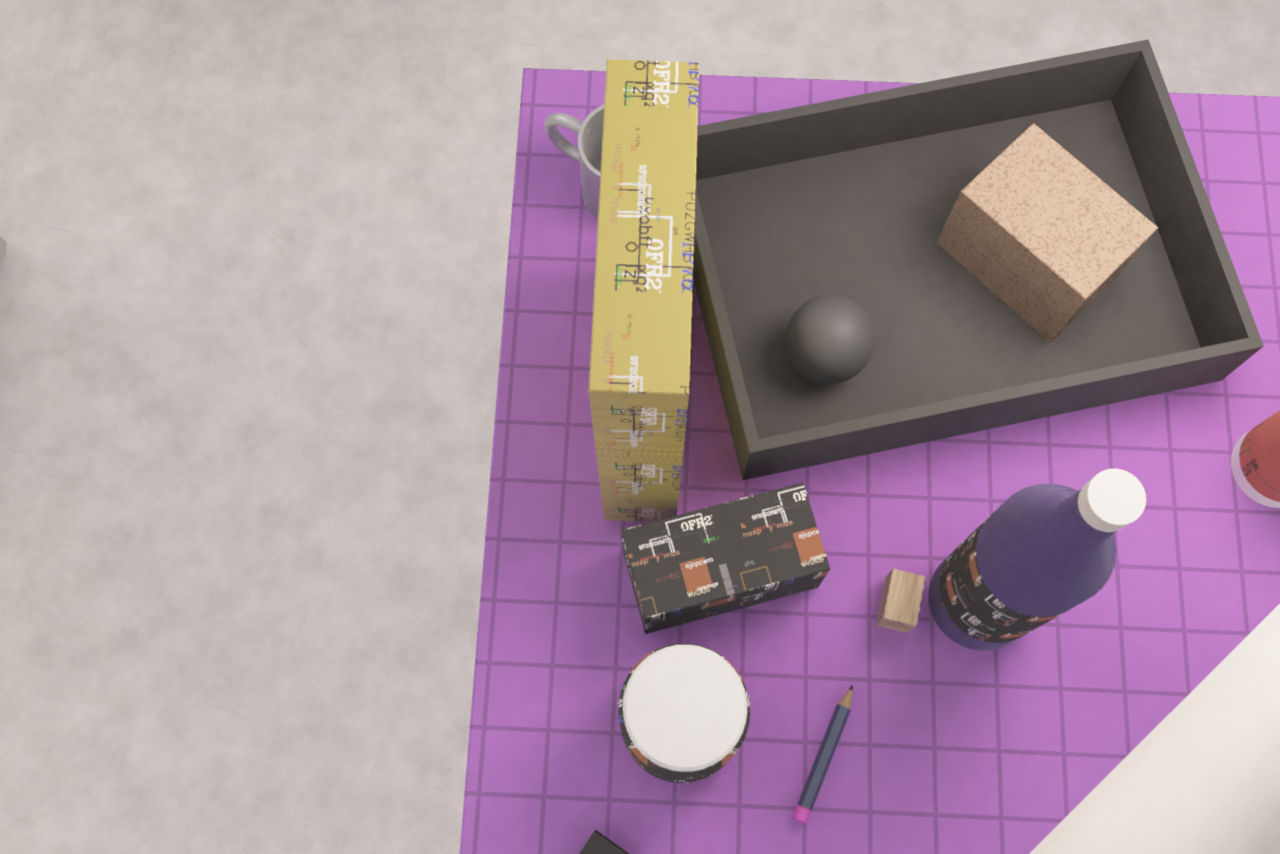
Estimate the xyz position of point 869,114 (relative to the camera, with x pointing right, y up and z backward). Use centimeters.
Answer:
(17.8, 24.3, -104.9)

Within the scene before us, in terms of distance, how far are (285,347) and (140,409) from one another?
231 millimetres

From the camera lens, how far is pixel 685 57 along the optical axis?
2.196m

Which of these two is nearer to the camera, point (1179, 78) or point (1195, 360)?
point (1195, 360)

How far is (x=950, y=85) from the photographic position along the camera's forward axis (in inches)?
40.77

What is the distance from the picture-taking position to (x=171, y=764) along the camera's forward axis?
1.864 metres

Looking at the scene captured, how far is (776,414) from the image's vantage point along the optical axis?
3.387ft

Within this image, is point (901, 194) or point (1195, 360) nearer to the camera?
point (1195, 360)

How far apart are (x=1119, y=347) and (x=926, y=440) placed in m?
0.173

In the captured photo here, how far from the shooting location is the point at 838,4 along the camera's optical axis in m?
2.225

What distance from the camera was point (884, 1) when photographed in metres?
2.227

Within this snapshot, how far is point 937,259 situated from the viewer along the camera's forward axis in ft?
3.512

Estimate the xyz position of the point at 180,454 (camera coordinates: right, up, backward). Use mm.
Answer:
(-679, -41, -1997)

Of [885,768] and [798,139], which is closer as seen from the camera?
[885,768]

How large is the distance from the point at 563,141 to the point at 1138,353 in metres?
0.479

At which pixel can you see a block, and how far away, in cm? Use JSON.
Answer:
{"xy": [900, 600], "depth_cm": 95.9}

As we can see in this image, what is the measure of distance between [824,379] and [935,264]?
15.0 cm

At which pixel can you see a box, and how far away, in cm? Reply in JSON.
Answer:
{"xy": [1043, 232], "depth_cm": 98.0}

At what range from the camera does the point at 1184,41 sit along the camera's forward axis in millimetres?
2202
